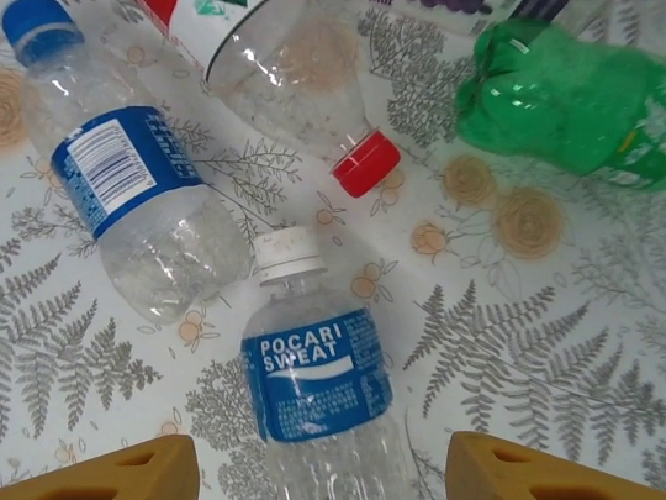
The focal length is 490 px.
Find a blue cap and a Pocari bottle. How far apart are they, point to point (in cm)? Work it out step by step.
Blue cap: pixel (28, 12), depth ~ 21.5 cm
Pocari bottle: pixel (311, 348), depth ~ 19.6 cm
Difference across the image ~ 19.4 cm
Depth difference = 21.5 - 19.6 = 1.9 cm
Total distance = sqrt(difference across the image**2 + depth difference**2) = sqrt(19.4**2 + 1.9**2) = 19.5 cm
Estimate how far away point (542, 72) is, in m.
0.22
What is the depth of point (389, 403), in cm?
21.3
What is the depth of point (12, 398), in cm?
25.1
